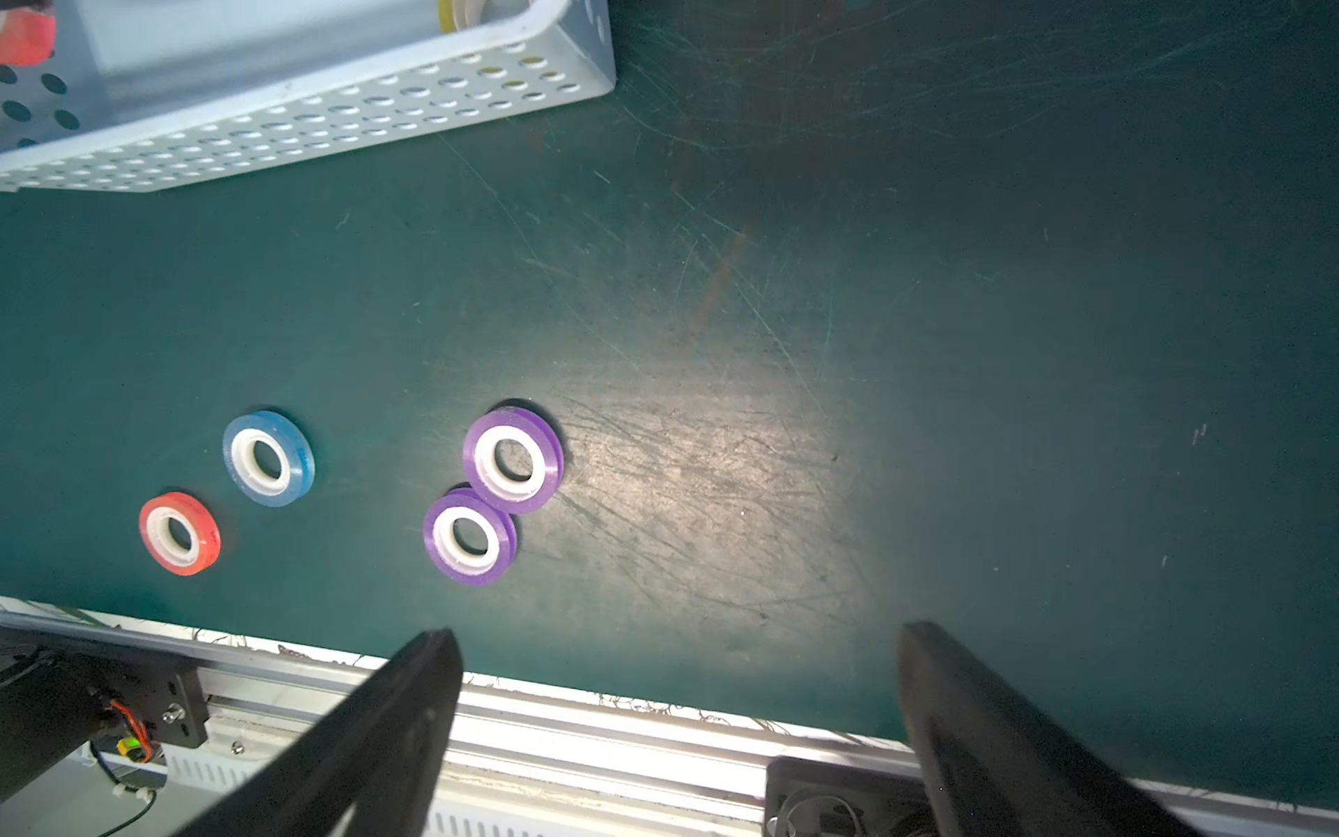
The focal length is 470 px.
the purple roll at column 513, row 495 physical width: 54 mm
